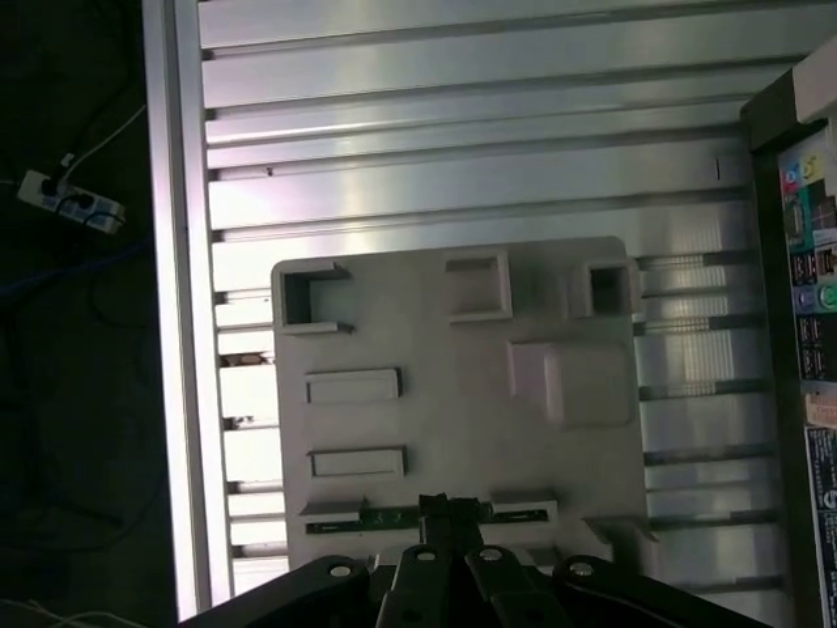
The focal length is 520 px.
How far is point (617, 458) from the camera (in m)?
0.310
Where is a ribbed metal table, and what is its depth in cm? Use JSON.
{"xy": [459, 170], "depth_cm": 32.5}
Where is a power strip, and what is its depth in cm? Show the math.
Pixel: (72, 206)
Endpoints: (65, 219), (78, 187)
Span in pixels = √((78 − 65)² + (219 − 187)²) = 35 px
True span ≈ 7.7 cm
Distance from the camera = focal length × true span ÷ span in pixels = 520 × 7.7 ÷ 35 = 114.4 cm
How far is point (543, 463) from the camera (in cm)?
31.0
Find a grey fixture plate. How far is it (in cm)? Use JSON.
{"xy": [445, 407], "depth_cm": 31.2}
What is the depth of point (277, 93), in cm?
33.2
